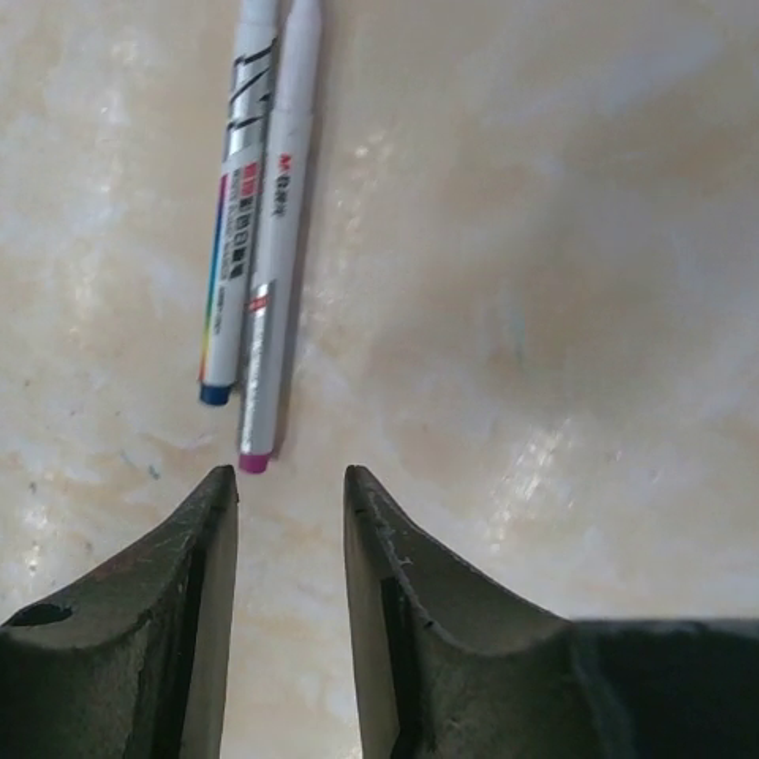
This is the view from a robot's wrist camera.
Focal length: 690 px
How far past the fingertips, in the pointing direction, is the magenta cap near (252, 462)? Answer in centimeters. Approx. 3 centimeters.
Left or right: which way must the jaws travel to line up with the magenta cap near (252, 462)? Left for the magenta cap near (252, 462).
